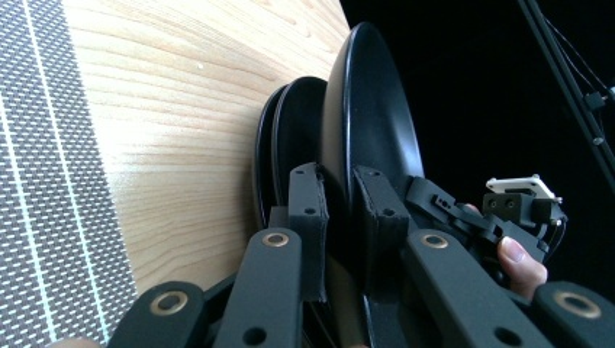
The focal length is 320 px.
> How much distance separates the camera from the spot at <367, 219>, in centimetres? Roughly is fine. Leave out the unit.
8
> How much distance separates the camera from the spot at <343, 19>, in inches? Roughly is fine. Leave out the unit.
21
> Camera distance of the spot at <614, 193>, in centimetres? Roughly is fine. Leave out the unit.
91
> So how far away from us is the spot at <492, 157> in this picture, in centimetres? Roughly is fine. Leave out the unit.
99
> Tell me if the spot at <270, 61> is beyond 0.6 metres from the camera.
no
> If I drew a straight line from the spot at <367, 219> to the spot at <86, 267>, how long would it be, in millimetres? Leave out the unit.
92
